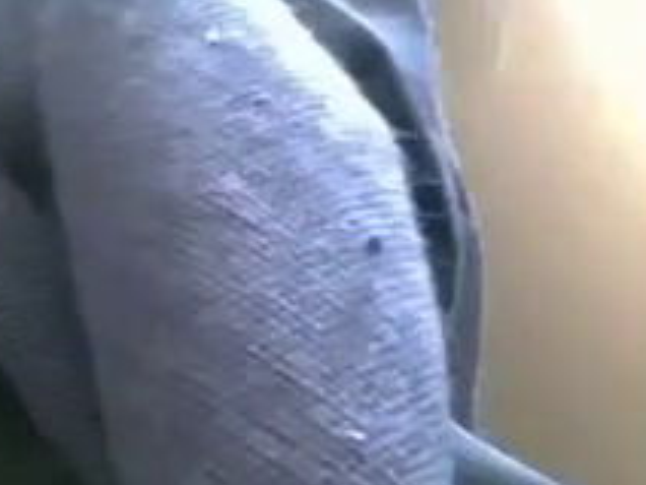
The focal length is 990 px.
I need to know: is the surface at (x=513, y=114) nearer the camera than the surface at (x=65, y=105) is?
no
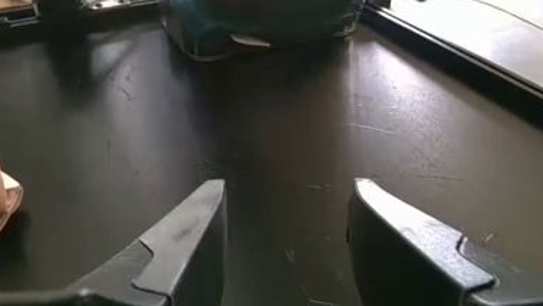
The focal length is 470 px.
I need to know: is the surface at (x=56, y=161) nearer the camera than the surface at (x=447, y=73) is?
yes
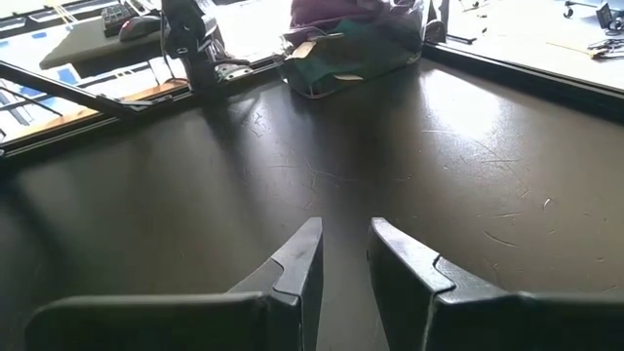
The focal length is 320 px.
I need to know: is the surface at (x=340, y=138) nearer the camera than the surface at (x=588, y=290) is?
no
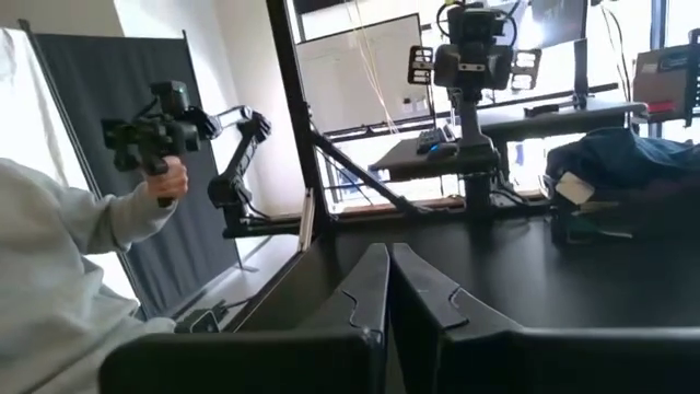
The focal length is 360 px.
I need to know: is the surface at (x=286, y=267) nearer the camera than the surface at (x=197, y=172) is?
yes
